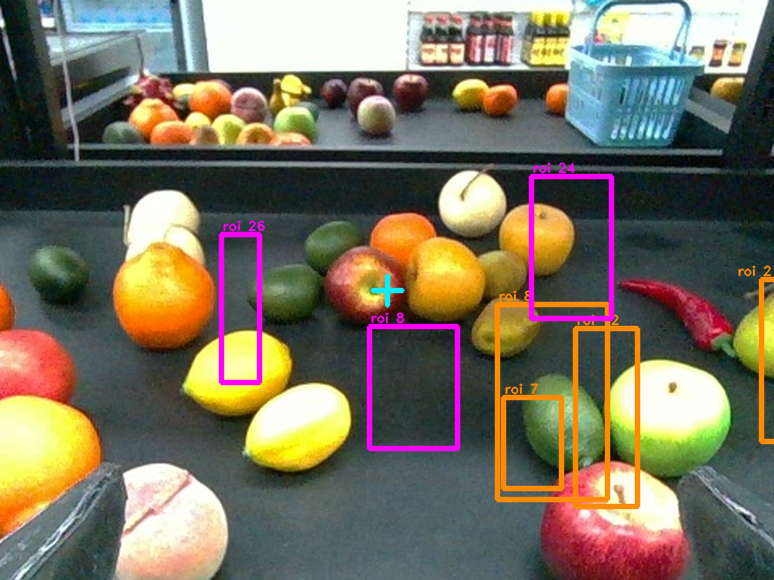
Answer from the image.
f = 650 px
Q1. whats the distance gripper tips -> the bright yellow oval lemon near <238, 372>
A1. 43.5cm

